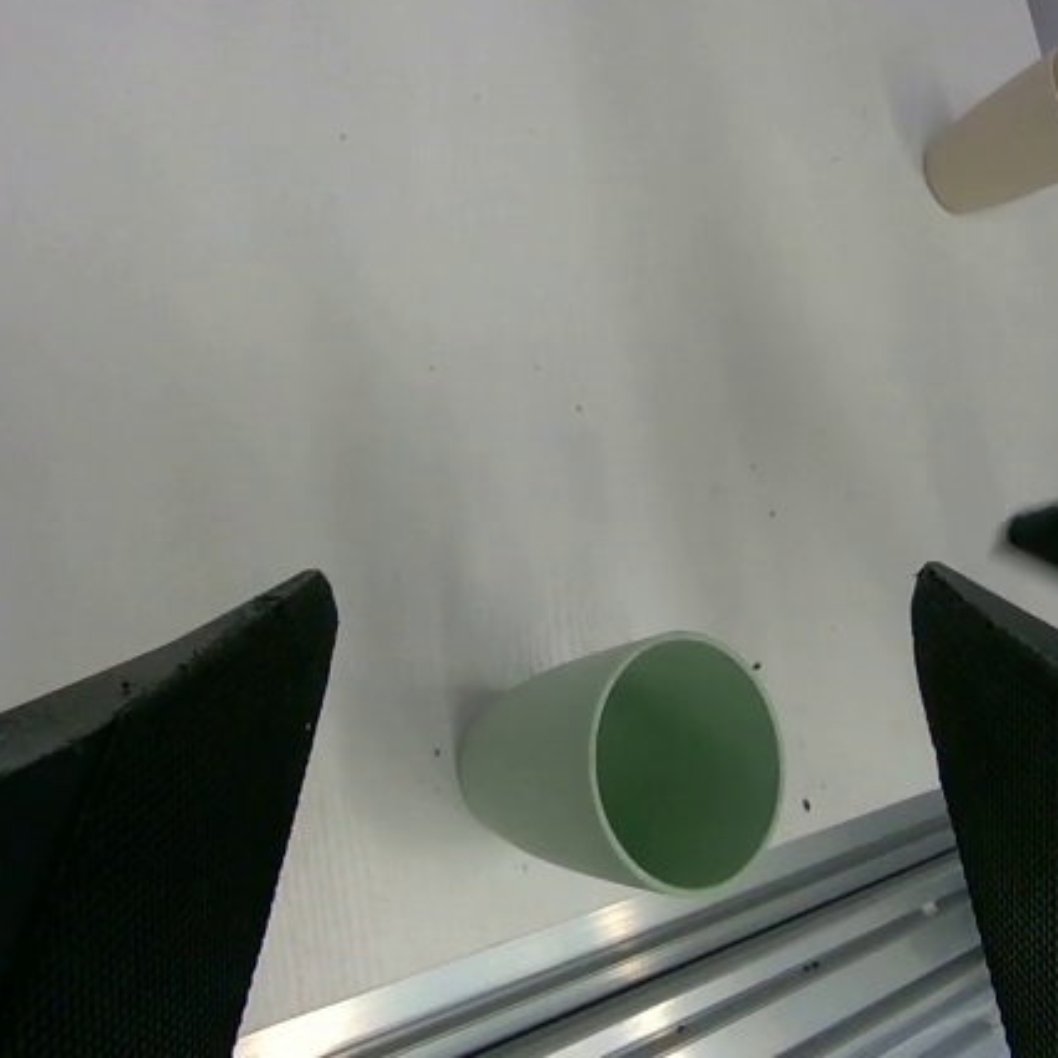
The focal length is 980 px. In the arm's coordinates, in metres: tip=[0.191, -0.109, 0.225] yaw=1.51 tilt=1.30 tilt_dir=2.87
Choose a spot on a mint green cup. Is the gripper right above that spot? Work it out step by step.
Mint green cup: pixel (627, 766)
Going straight down, the gripper lands at: (217, 710)
Offset right in the picture: about 0.140 m
Offset up in the picture: about -0.015 m
Picture right, in the arm's axes = (cos(yaw), sin(yaw)) = (cos(1.51), sin(1.51)) = (0.061, 0.998)
Picture up, in the arm's axes = (-sin(yaw), cos(yaw)) = (-0.998, 0.061)
Move = offset right * picture right + offset up * picture up = 0.140 * (0.061, 0.998) + (-0.015) * (-0.998, 0.061) = (0.024, 0.139) m
Goal = tip + move = (0.191, -0.109) + (0.024, 0.139) = (0.215, 0.030) m
Length of the move = sqrt(0.024^2 + 0.139^2) = 0.141 m
Lined up (within 0.02 m)? 0.141 >= 0.02, so no
